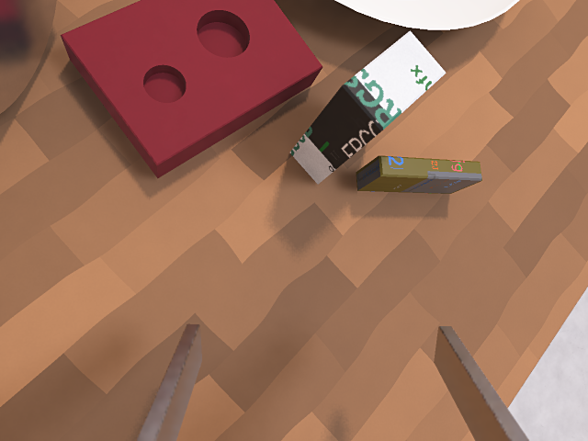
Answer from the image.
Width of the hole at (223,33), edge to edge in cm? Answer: 2.3
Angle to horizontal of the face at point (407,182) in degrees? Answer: 90
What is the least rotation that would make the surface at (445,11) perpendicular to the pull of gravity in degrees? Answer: 32
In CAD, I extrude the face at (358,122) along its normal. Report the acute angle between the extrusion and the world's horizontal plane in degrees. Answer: 0
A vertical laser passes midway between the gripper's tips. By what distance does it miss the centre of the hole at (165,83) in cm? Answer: 11.1
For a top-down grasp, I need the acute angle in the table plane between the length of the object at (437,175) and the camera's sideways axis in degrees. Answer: 3
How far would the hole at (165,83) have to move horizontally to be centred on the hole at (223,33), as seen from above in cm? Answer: 3.5
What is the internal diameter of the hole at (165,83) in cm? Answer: 1.6
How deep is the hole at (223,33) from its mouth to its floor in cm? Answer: 0.8
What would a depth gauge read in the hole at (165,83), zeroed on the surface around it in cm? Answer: 0.6
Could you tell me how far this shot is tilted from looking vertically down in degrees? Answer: 20
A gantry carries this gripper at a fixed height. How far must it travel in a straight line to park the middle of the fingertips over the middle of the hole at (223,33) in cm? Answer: 12.9
